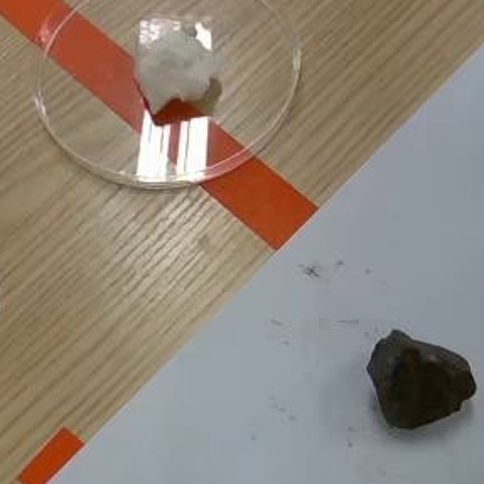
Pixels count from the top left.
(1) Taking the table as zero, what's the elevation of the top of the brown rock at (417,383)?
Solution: Approximately 2.3 cm
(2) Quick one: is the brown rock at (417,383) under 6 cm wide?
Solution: Yes
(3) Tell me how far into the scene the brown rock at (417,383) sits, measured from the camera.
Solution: Approximately 16.8 cm
